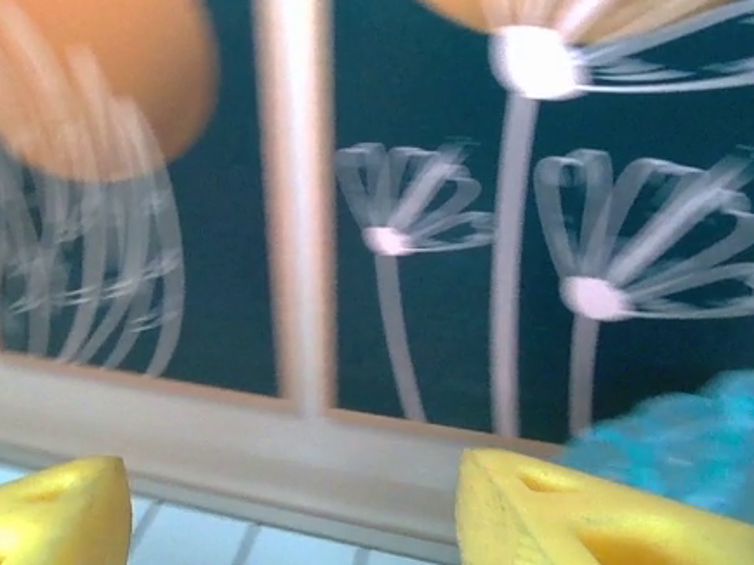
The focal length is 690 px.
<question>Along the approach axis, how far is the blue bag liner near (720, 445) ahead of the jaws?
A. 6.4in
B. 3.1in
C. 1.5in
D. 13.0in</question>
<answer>A</answer>
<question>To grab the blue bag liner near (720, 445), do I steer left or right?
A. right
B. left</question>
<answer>A</answer>
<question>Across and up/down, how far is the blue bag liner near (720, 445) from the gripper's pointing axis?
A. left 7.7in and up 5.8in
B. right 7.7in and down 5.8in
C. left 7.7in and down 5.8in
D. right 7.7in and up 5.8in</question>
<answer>B</answer>
